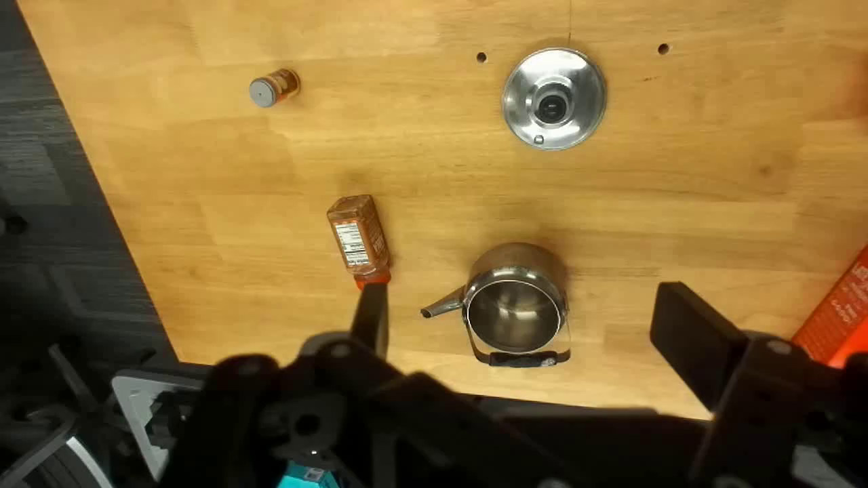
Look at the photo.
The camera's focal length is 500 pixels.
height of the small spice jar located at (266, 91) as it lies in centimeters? 5.7cm.
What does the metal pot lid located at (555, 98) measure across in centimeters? 9.2cm.
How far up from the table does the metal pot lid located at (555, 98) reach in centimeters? 2.5cm.
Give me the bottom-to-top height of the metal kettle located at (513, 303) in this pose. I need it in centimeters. 7.9cm.
